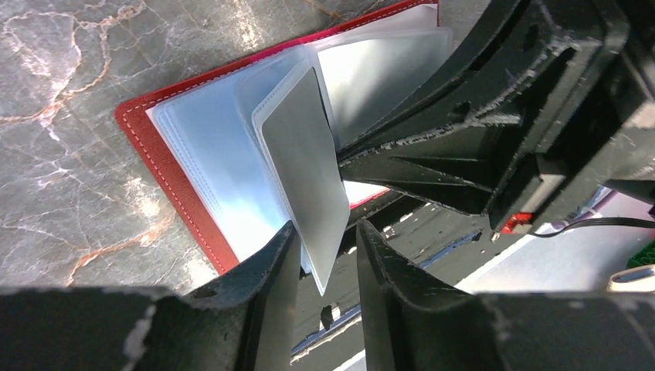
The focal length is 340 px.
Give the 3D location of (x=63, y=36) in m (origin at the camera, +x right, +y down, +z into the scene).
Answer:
(-0.094, -0.052, 0.115)

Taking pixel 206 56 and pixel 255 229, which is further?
pixel 255 229

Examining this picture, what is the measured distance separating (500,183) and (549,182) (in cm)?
2.0

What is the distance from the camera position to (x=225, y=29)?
5.40 inches

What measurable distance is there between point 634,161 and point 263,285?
0.405ft

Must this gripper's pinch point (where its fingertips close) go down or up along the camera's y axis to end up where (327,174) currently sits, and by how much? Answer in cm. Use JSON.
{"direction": "up", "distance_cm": 2.5}

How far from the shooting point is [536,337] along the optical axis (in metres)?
0.031

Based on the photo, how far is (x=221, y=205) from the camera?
0.165 meters

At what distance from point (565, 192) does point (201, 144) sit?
0.146m

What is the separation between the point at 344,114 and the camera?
0.171m

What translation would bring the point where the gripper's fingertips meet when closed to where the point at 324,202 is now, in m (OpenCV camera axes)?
(-0.002, -0.011, 0.006)

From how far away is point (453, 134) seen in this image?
0.141 meters

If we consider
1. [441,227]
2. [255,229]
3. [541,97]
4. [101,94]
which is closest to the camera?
[541,97]

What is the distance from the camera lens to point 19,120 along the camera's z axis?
0.120 metres

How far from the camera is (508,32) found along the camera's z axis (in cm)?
11.3

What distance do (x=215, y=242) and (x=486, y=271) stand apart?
0.271 m

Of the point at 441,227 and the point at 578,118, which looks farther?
the point at 441,227

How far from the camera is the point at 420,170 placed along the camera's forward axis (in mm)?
165

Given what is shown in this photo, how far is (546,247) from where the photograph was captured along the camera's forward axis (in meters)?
0.376

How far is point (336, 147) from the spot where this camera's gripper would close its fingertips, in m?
0.049

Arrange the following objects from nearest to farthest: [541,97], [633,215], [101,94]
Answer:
1. [541,97]
2. [101,94]
3. [633,215]

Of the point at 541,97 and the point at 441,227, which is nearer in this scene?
the point at 541,97

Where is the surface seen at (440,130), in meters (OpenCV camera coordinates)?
(0.042, -0.022, 0.129)

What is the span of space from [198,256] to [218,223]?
2.4cm

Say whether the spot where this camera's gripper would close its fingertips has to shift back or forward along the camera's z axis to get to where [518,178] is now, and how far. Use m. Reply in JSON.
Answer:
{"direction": "back", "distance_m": 0.018}

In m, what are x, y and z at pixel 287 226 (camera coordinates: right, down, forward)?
(-0.018, 0.016, 0.136)

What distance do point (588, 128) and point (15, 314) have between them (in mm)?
141
